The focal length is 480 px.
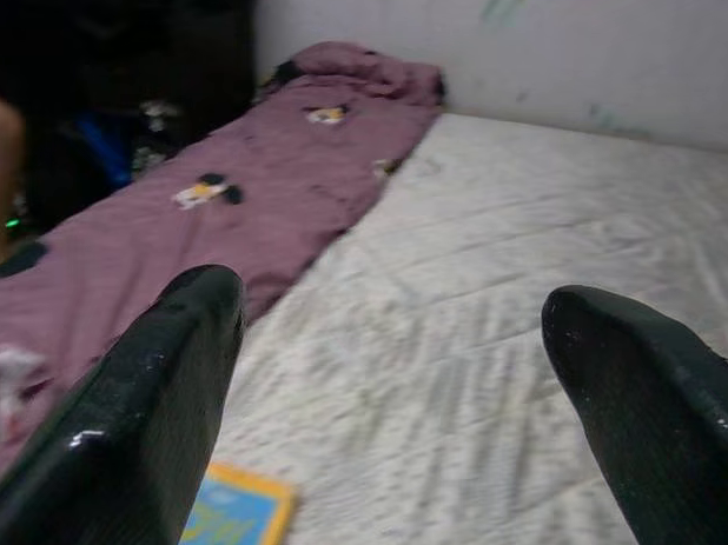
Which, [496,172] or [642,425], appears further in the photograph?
[496,172]

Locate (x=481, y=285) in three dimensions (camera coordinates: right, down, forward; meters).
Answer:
(0.171, 0.019, 0.701)

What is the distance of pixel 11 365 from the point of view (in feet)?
1.406

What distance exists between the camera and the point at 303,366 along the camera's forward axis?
568mm

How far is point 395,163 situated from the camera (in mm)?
1009

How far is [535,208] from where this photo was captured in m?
0.897

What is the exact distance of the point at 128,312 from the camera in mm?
589

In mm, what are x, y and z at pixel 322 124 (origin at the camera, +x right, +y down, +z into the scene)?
(-100, -354, 1142)

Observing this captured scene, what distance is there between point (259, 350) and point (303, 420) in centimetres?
12.0

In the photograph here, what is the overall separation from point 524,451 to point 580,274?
348mm

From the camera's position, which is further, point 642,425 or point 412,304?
point 412,304

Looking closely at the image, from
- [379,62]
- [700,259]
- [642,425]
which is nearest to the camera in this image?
[642,425]

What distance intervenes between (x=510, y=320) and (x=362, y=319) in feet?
0.652

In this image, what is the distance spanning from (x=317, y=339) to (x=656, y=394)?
55.2 centimetres

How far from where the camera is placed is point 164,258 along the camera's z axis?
2.256 ft

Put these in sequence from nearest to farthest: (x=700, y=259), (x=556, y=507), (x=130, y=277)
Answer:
(x=556, y=507)
(x=130, y=277)
(x=700, y=259)

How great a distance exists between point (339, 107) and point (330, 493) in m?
1.003

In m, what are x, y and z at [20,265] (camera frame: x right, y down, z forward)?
(-0.483, -0.010, 0.674)

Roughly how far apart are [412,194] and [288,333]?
43.6cm

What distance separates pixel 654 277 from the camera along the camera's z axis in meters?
0.734

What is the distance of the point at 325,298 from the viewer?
0.670 metres

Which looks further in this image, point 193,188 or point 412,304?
point 193,188

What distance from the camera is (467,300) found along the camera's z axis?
673 mm
